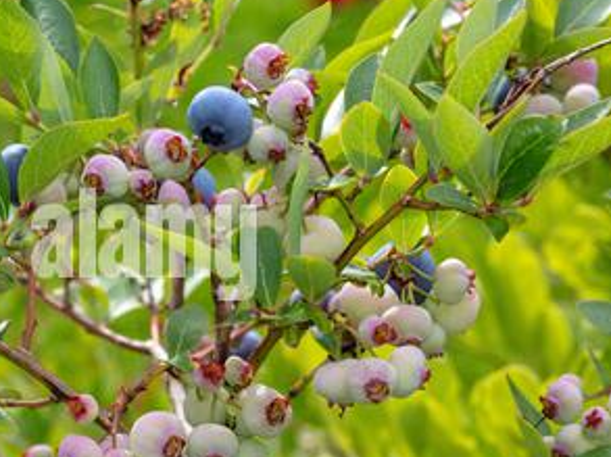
(1) I'd like to know the distance between the unripe pink berry at 157,441 and the green leaf at 409,53. Use inches. A rough figure will do. Number only.
Solution: 4
